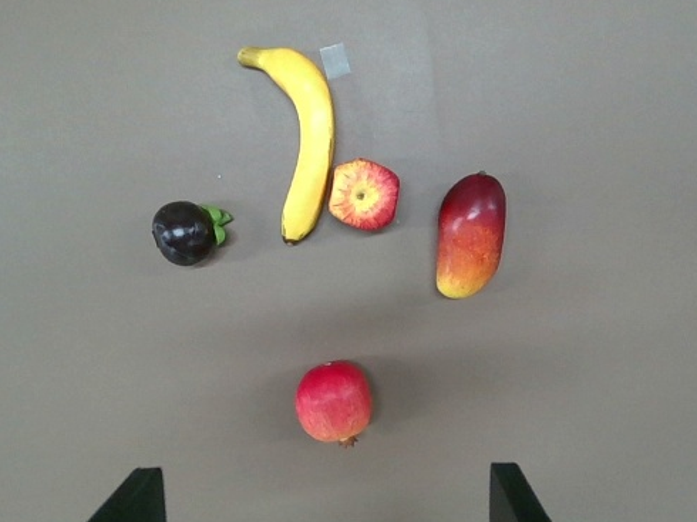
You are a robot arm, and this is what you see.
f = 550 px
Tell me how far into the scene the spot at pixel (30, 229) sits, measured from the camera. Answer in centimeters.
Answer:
58.0 centimeters
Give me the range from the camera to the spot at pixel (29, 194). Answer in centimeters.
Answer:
57.4 centimeters
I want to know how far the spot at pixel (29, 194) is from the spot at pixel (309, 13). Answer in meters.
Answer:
0.339 meters
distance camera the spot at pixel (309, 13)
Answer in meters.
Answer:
0.535 meters
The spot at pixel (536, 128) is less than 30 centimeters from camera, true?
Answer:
No
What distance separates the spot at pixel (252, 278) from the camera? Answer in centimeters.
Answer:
57.8 centimeters
